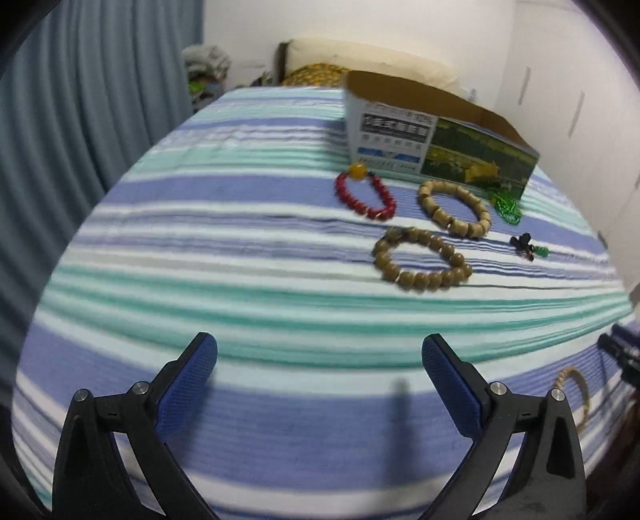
Along the camera's viewing axis, the spot at (346, 344) is 13.4 cm out.
The camera sees the spot at (323, 377) at a depth of 12.1 cm.
Seen from the camera, the spot at (368, 107) lies at a depth of 21.4 cm.
The spot at (290, 147) lies at roughly 28.9 cm from the camera.
The camera is separated from the spot at (199, 309) by 14.0 cm.
The distance between the lens and the spot at (160, 224) is 18.5 cm.
The spot at (160, 224) and the spot at (199, 309) are 10.2 cm apart.
The actual distance between the spot at (290, 147) and the spot at (323, 377) is close to 27.1 cm.
